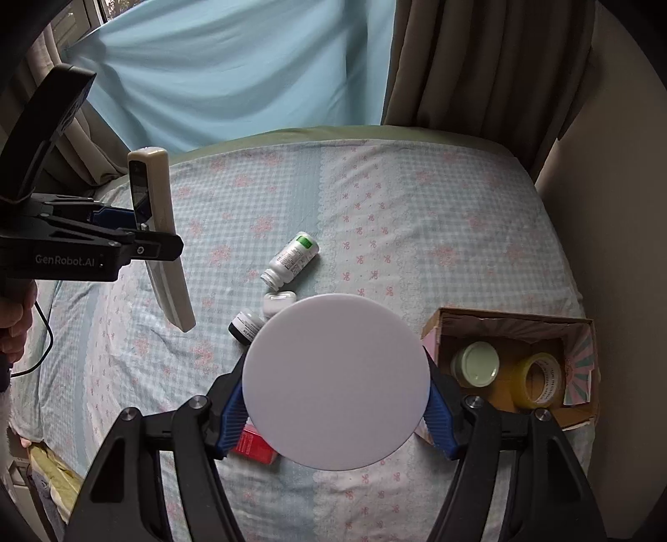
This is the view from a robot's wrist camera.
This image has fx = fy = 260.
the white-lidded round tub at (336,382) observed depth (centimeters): 8
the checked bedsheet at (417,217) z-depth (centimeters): 48
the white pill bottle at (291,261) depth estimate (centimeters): 42
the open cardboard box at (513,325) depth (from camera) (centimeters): 31
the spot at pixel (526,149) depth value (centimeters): 57
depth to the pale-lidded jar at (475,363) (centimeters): 32
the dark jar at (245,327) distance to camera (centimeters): 37
